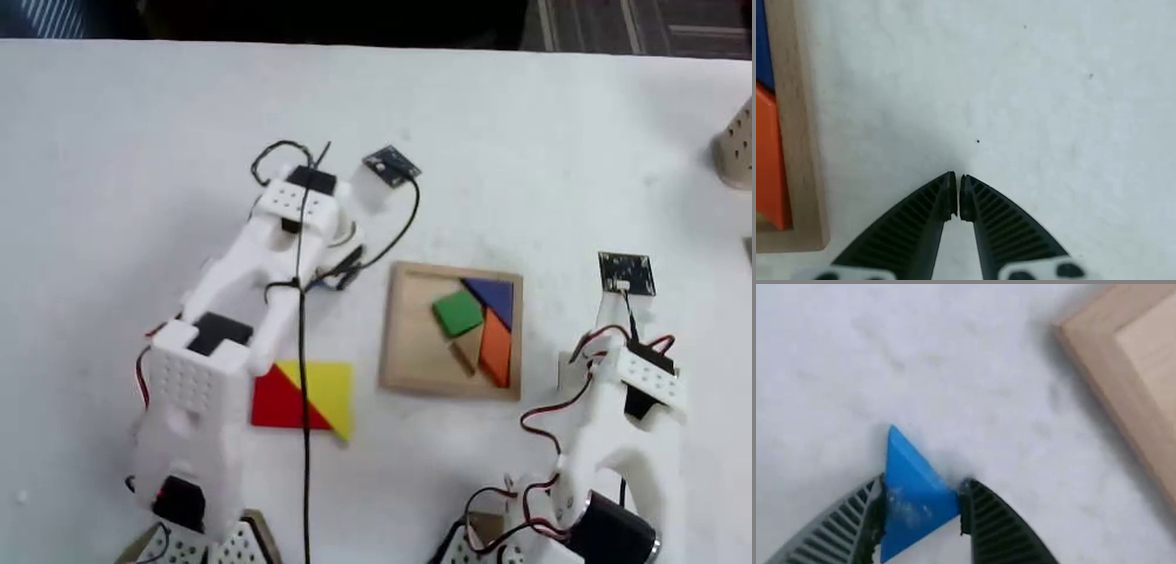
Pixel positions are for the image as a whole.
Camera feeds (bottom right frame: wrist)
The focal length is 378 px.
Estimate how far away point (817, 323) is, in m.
0.104
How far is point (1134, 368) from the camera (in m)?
0.104
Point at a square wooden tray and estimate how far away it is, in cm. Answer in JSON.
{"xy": [1120, 355], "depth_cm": 10.2}
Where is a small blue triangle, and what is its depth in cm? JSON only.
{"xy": [901, 473], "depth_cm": 11.1}
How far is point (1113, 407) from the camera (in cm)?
10.9
